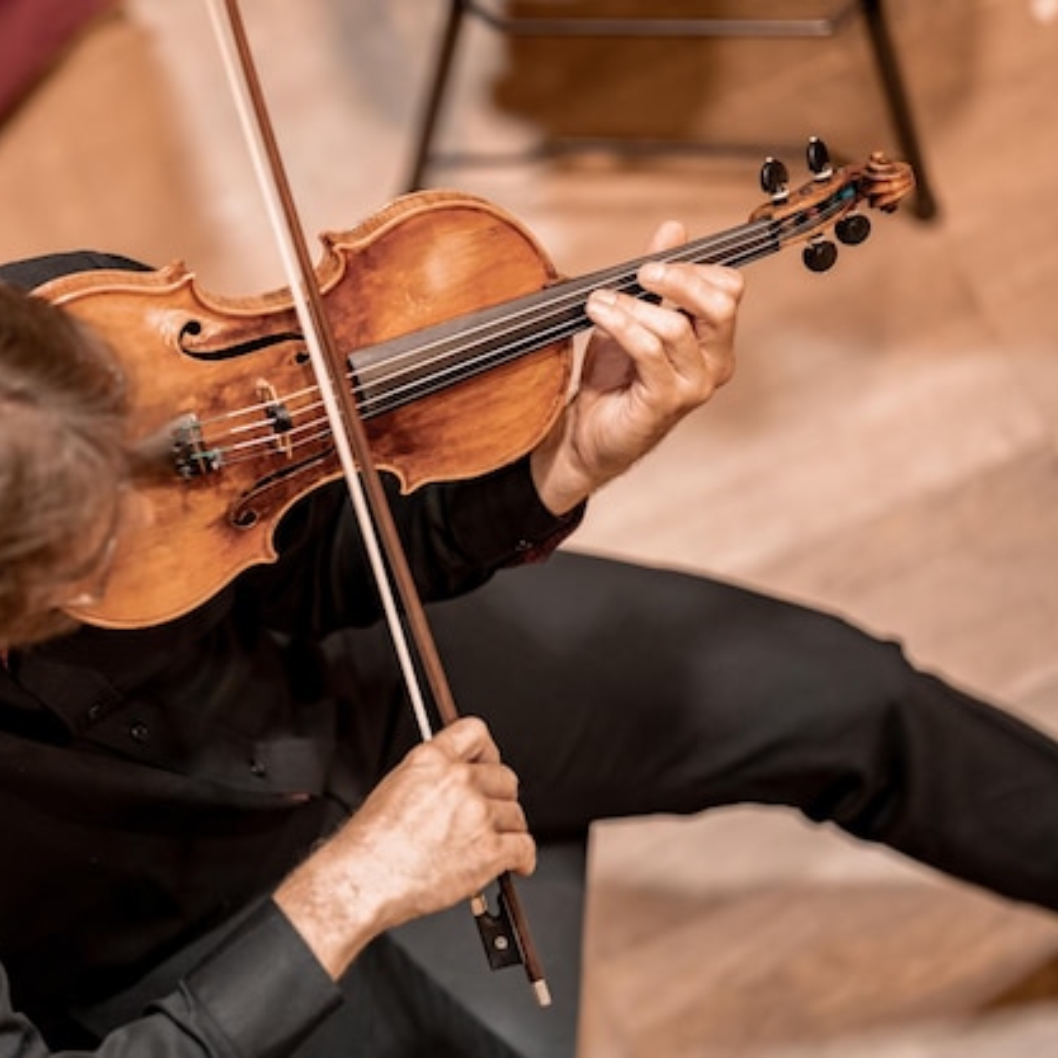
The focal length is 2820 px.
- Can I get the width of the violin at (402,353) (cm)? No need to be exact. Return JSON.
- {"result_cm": 17}
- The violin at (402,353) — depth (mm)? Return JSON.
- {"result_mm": 1862}
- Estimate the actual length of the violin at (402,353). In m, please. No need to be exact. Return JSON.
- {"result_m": 0.54}
